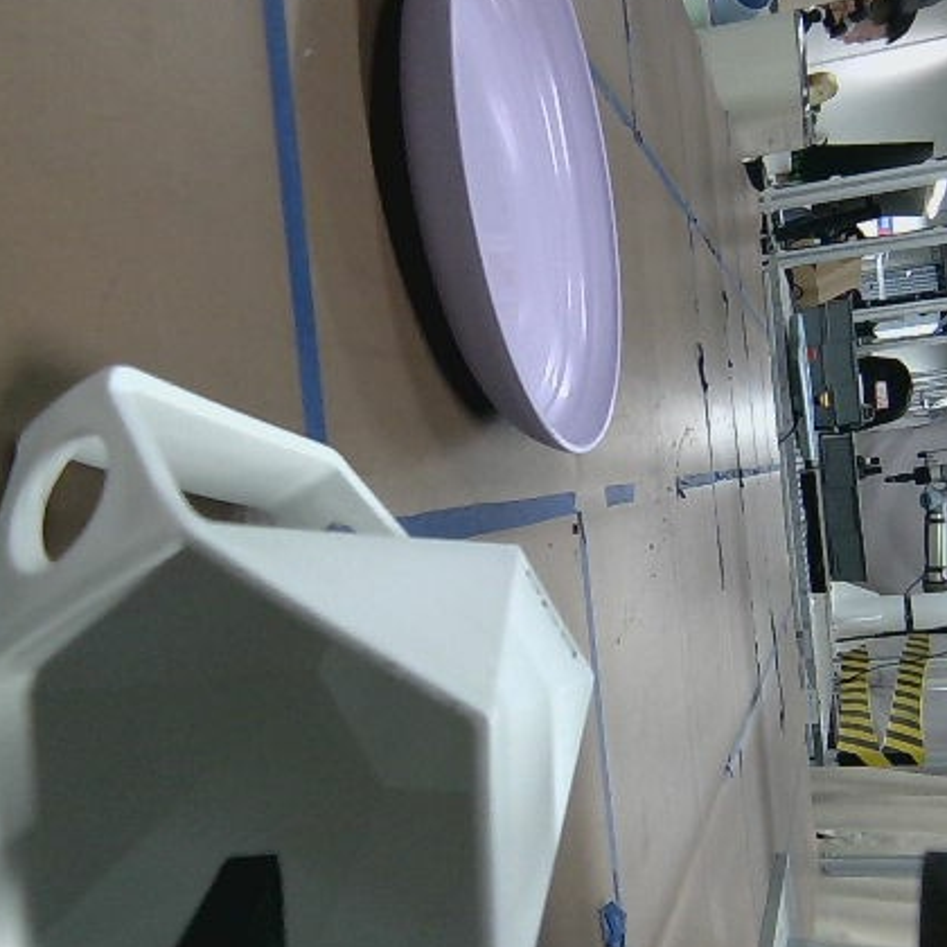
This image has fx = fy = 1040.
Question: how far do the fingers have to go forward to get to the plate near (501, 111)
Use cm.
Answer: 25.5 centimetres

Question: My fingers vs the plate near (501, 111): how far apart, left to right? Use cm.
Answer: 2.1 centimetres left

